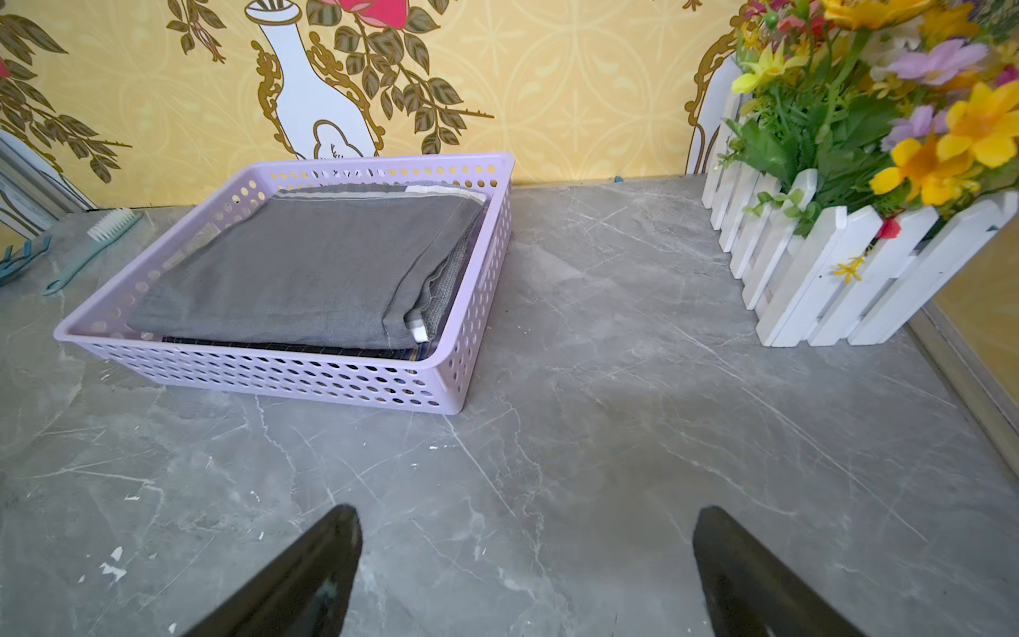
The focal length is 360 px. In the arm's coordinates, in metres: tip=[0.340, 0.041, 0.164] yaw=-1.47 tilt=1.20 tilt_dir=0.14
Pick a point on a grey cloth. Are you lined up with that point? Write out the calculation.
Grey cloth: pixel (316, 273)
Spot straight below the gripper: (546, 603)
Gap right in the picture ≈ -0.199 m
Gap up in the picture ≈ 0.225 m
Picture right, in the arm's axes = (cos(yaw), sin(yaw)) = (cos(-1.47), sin(-1.47)) = (0.101, -0.995)
Picture up, in the arm's axes = (-sin(yaw), cos(yaw)) = (0.995, 0.101)
Move = gap right × picture right + gap up × picture up = -0.199 × (0.101, -0.995) + 0.225 × (0.995, 0.101) = (0.204, 0.221) m
Target = tip + move = (0.340, 0.041) + (0.204, 0.221) = (0.544, 0.262) m
Length of the move = √(0.204² + 0.221²) = 0.301 m
Lined up (within 0.02 m)? 0.301 ≥ 0.02, so no
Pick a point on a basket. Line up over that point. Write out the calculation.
Basket: pixel (419, 386)
Spot straight below the gripper: (546, 603)
Gap right in the picture ≈ -0.081 m
Gap up in the picture ≈ 0.112 m
Picture right, in the arm's axes = (cos(yaw), sin(yaw)) = (cos(-1.47), sin(-1.47)) = (0.101, -0.995)
Picture up, in the arm's axes = (-sin(yaw), cos(yaw)) = (0.995, 0.101)
Move = gap right × picture right + gap up × picture up = -0.081 × (0.101, -0.995) + 0.112 × (0.995, 0.101) = (0.103, 0.092) m
Target = tip + move = (0.340, 0.041) + (0.103, 0.092) = (0.443, 0.133) m
Length of the move = √(0.103² + 0.092²) = 0.138 m
Lined up to begin with (within 0.02 m)? 0.138 ≥ 0.02, so no
